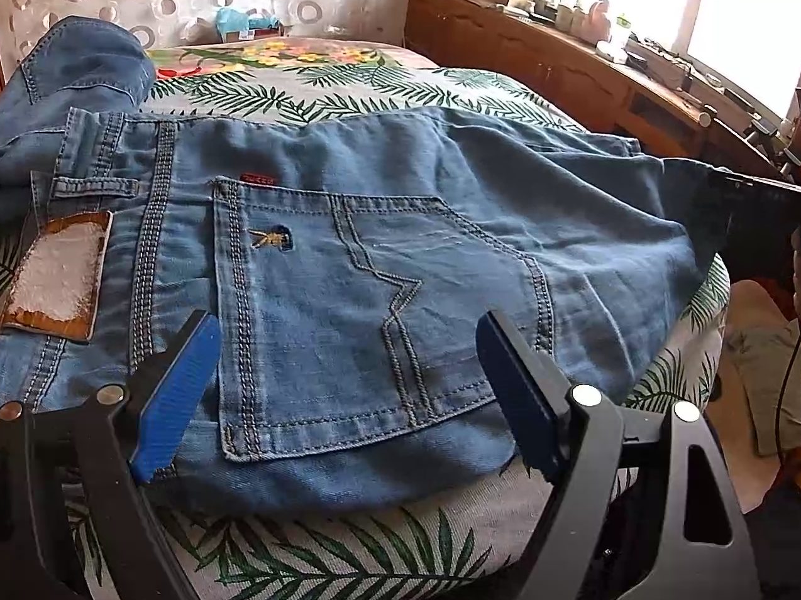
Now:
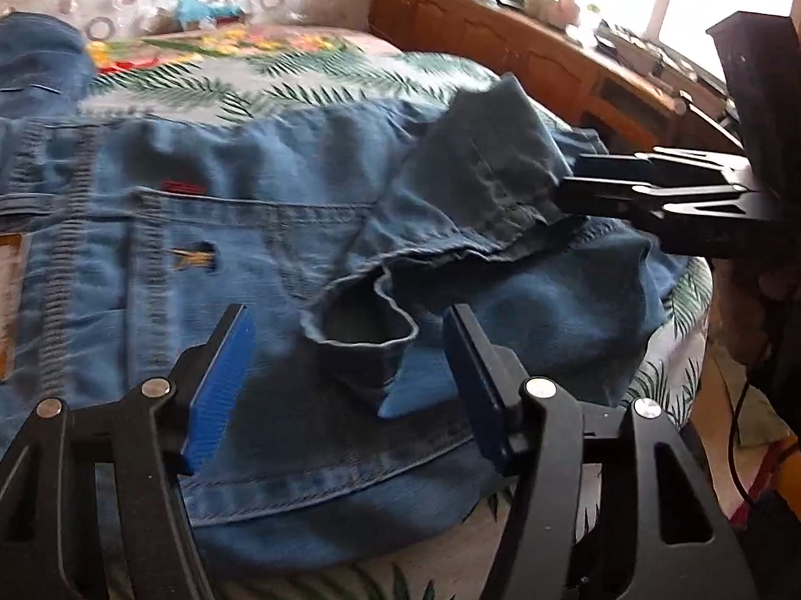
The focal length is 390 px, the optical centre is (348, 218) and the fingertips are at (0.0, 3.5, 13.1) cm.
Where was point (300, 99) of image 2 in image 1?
[351, 108]
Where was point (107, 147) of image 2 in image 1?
[185, 141]
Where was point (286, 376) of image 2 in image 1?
[354, 335]
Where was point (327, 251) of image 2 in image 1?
[386, 234]
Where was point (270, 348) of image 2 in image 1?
[340, 312]
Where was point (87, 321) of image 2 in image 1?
[173, 288]
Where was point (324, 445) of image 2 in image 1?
[386, 392]
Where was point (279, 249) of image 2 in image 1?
[345, 232]
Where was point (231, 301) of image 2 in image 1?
[302, 274]
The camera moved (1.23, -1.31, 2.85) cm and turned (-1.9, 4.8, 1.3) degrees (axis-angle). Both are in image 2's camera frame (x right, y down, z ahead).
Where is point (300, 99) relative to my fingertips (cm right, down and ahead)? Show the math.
Same point in image 1: (351, 108)
Lens distortion: too large to triangulate
Depth by eye ≈ 33.7 cm
Right of the camera ≈ -4.3 cm
Down from the camera ≈ -10.7 cm
Offset = (right, down, depth) - fingertips = (-4.3, -10.7, 33.7) - (0.0, 3.5, 13.1) = (-4.3, -14.2, 20.6) cm
Would the fingertips close on that exact spot? no
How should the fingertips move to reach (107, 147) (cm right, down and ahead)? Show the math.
Same point in image 1: (185, 141)
Lens distortion: too large to triangulate
Depth by eye ≈ 17.5 cm
Right of the camera ≈ -12.7 cm
Down from the camera ≈ -3.8 cm
Offset = (right, down, depth) - fingertips = (-12.7, -3.8, 17.5) - (0.0, 3.5, 13.1) = (-12.7, -7.3, 4.4) cm
Would the fingertips close on that exact spot? no
